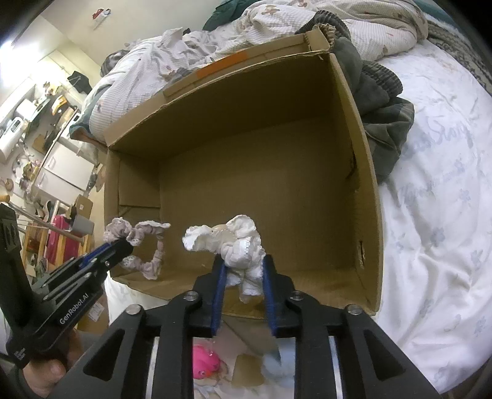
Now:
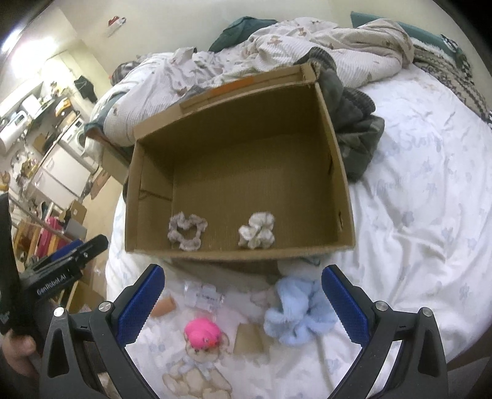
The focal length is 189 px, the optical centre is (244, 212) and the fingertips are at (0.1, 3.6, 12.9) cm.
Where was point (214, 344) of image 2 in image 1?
[212, 372]
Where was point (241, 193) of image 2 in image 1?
[236, 201]
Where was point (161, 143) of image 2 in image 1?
[141, 142]
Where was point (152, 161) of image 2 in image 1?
[131, 168]
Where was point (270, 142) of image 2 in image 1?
[271, 133]
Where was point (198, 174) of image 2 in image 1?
[186, 178]
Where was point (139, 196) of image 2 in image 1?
[118, 212]
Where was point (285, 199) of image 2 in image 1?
[290, 208]
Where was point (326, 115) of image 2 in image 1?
[349, 95]
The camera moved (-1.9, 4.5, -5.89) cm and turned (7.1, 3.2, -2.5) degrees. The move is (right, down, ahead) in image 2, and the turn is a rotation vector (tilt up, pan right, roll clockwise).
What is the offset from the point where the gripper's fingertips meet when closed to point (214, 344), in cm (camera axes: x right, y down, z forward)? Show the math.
In image 1: (212, 372)
Lens distortion: too large to triangulate
Estimated depth ≈ 19.8 cm
Right of the camera ≈ -3.9 cm
Down from the camera ≈ 17.0 cm
Offset = (right, down, depth) − fingertips = (-3.9, 17.0, 19.8) − (0.1, 3.6, 12.9) = (-4.0, 13.4, 6.9) cm
Is that point where the fingertips would close? no
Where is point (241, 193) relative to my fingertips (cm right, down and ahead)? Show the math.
In image 1: (236, 201)
Lens distortion: small
Without the rotation = (236, 201) rotated by (-7.1, -3.2, 2.5) degrees = (225, 224)
Disparity in y = 224 − 193 = 31 px
Pixels from centre = 224 − 212 = 12 px
Depth = (focal length × move down − pixels from centre × move ahead) ÷ disparity = (189 × 4.5 − 12 × (-5.89)) ÷ 31 = (850.5 − (-70.68)) ÷ 31 = 921.18 ÷ 31 = 29.7 cm
Right of the camera = (x − centre x) × depth ÷ focal length = (241 − 244) × 29.7 ÷ 189 = -0.5 cm
Down from the camera = (y − centre y) × depth ÷ focal length = (193 − 212) × 29.7 ÷ 189 = -3.0 cm
Offset = (right, down, depth) − fingertips = (-0.5, -3.0, 29.7) − (0.1, 3.6, 12.9) = (-0.6, -6.6, 16.8) cm
Is that point where the fingertips would close? no
